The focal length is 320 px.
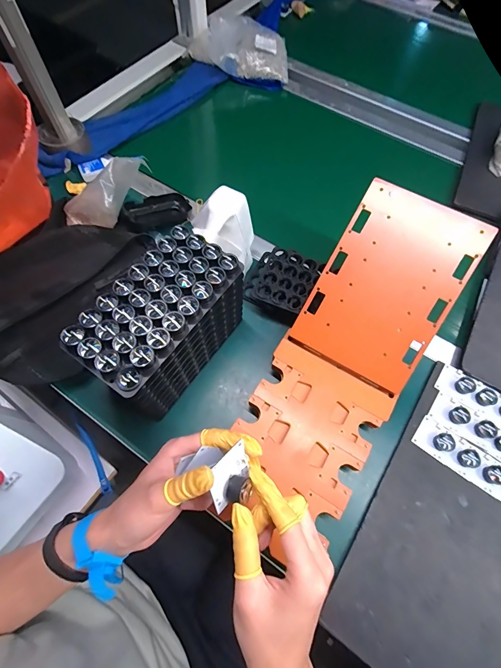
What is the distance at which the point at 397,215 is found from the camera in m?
0.408

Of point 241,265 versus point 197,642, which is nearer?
point 241,265

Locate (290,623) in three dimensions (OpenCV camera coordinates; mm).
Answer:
(28, 202, 223)

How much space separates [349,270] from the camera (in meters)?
0.420

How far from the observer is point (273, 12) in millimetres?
895

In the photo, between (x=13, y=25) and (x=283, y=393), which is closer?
(x=283, y=393)

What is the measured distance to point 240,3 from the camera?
904 mm

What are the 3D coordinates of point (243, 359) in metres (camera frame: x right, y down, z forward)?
(-0.010, 0.039, 0.477)

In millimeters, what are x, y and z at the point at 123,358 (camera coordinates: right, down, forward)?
(-125, 24, 315)

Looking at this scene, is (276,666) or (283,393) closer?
(276,666)

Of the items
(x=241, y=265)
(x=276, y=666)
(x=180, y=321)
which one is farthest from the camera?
(x=241, y=265)

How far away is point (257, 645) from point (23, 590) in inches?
9.02

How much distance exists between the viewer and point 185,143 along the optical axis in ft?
2.883

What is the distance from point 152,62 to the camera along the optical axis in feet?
2.541

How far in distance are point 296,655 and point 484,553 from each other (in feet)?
0.940

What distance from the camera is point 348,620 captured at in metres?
0.348

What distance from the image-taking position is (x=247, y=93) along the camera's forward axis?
79.1 centimetres

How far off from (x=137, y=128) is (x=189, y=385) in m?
0.553

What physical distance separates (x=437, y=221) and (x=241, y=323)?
29.3 cm

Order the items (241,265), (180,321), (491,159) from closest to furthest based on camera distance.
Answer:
(180,321)
(241,265)
(491,159)

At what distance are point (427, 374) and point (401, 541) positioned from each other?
22.2 centimetres

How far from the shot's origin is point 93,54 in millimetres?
1016

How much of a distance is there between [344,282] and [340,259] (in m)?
0.031
